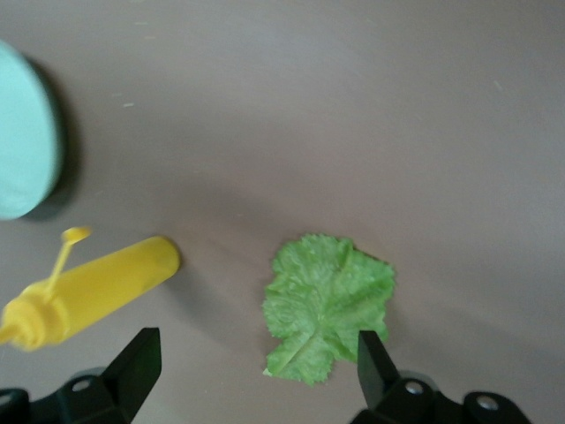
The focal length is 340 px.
Which is closer to the gripper's fingertips, the mint green plate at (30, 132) or the leaf?
Answer:
The leaf.
how much left or right till im lined up with the yellow squeeze bottle
(in mm)
Answer:
Left by 138 mm.
Robot, how far forward along the gripper's axis is the yellow squeeze bottle from your fingertips in mm?
Answer:
60 mm.
